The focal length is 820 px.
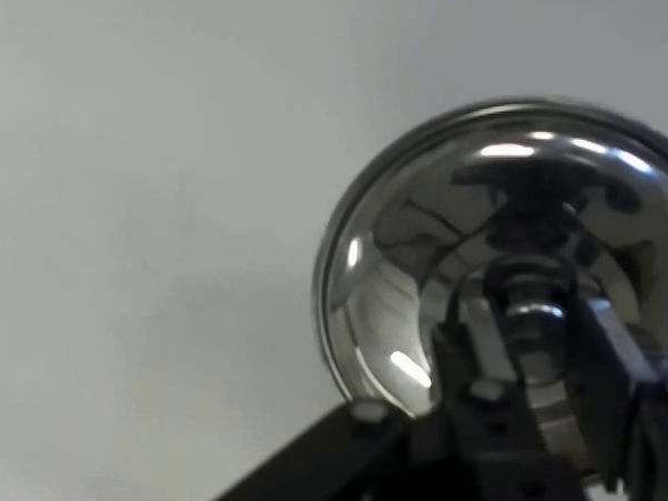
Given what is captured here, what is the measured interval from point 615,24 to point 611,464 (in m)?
0.128

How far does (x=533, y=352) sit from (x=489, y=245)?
1.25 inches

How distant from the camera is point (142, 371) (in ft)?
0.889

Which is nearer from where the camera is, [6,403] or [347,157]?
[347,157]

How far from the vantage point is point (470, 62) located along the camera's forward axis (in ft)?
0.735

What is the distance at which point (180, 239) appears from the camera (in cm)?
25.5

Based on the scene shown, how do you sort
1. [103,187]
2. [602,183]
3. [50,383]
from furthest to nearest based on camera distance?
[50,383] → [103,187] → [602,183]

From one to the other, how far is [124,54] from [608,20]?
0.135 meters

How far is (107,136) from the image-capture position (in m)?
0.249

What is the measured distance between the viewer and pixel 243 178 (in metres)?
0.245

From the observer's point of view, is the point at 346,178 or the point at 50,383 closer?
the point at 346,178

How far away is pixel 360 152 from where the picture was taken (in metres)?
0.236

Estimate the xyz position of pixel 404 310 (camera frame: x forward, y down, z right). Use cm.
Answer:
(19.2, 1.4, 1.7)

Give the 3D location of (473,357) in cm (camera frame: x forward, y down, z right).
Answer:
(14.8, 1.9, 2.6)

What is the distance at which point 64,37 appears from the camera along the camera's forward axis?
24.2 centimetres

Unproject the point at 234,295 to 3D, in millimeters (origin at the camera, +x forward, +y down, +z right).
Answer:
(257, 14, -31)

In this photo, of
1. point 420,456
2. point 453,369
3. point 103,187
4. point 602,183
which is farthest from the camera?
point 103,187

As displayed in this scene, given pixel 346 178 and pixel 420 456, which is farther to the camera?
pixel 346 178

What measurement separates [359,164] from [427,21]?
4.4 centimetres

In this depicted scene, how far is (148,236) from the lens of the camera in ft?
0.841

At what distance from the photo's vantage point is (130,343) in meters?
0.269
